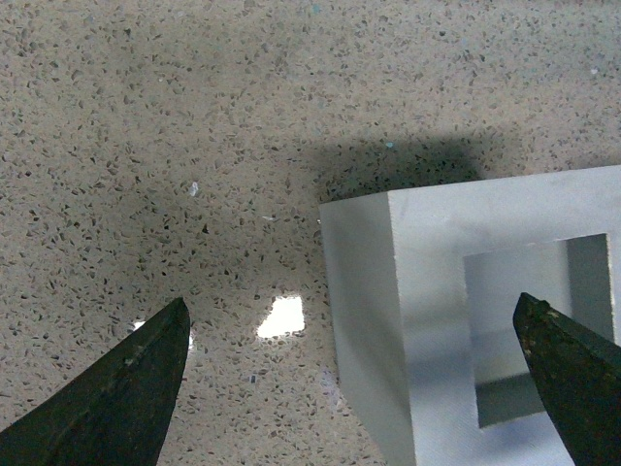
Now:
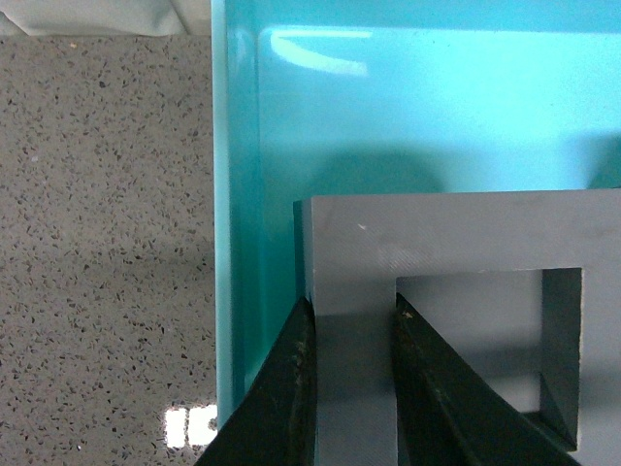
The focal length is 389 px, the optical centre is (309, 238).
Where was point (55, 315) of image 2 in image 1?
out of view
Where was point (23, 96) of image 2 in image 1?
out of view
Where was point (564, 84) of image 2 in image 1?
out of view
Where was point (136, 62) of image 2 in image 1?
out of view
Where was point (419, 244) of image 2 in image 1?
moved
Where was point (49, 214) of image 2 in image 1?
out of view
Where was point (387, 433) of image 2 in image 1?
moved
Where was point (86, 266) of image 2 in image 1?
out of view
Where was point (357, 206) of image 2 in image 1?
moved
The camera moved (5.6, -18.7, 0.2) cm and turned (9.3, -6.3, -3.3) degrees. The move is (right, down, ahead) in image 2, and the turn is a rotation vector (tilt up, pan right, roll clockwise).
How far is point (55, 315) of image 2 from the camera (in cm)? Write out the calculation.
Same point in image 1: out of view, so can't triangulate
Depth ≈ 18.5 cm
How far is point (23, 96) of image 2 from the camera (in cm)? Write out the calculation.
Same point in image 1: out of view, so can't triangulate
Depth ≈ 19.7 cm
